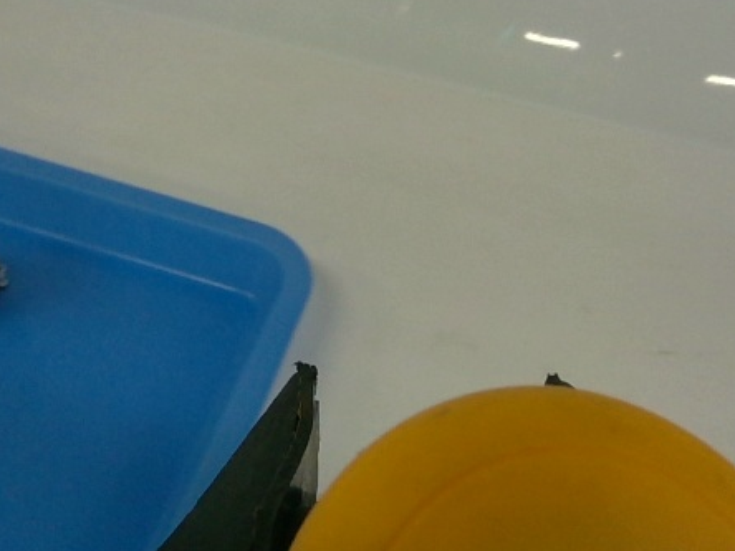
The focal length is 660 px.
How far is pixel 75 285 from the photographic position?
32.6 centimetres

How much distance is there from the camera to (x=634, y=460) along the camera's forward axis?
68 millimetres

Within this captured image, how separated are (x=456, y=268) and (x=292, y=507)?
30.6cm

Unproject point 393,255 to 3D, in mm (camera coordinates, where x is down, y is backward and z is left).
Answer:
(-11, -375, -14)

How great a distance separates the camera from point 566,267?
39.1cm

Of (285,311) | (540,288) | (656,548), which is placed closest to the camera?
(656,548)

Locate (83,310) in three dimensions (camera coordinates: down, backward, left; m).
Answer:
(0.016, -0.317, 0.136)

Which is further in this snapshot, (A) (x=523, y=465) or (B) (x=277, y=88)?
(B) (x=277, y=88)

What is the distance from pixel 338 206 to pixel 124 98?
0.170 metres

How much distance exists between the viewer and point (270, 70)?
19.27 inches

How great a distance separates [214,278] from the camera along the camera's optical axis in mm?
338

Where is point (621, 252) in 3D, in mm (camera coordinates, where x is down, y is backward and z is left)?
(-14, -407, -155)

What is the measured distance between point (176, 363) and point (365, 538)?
257 mm

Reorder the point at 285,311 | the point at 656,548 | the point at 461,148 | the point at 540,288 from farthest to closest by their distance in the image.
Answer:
the point at 461,148 → the point at 540,288 → the point at 285,311 → the point at 656,548

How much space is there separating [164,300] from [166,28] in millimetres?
281

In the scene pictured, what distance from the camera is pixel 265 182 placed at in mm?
402

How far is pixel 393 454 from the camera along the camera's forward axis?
7.1 centimetres

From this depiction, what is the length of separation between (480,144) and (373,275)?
0.155 m

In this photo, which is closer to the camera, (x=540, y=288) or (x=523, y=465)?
(x=523, y=465)

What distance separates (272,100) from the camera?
463 mm

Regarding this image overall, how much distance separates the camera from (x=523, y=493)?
6.6cm

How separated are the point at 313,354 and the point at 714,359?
8.53 inches

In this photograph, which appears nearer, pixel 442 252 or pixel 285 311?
pixel 285 311
